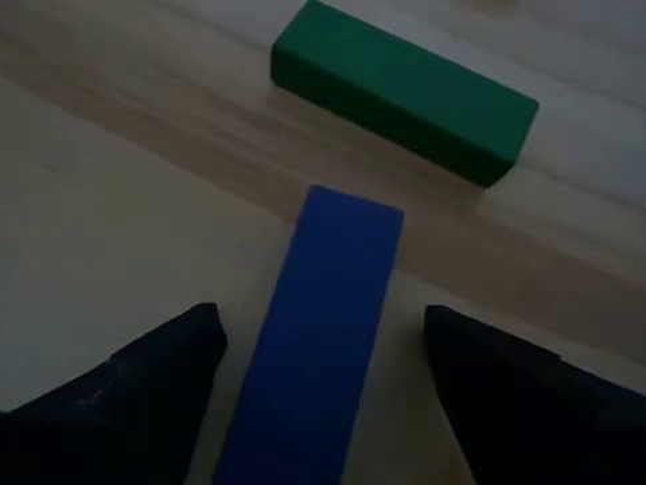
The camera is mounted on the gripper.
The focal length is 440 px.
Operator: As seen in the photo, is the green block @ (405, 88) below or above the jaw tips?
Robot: The green block @ (405, 88) appears above the jaw tips in the photo.
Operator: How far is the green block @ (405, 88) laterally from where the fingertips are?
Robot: Best guess: 0.021 m to the right.
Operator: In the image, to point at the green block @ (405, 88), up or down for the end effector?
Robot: Up, in the image.
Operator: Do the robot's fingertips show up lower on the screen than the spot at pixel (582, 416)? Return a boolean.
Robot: False.
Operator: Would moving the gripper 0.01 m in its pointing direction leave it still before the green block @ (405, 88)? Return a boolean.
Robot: True
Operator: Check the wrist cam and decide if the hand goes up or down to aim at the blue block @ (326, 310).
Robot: Head up to aim at the blue block @ (326, 310).
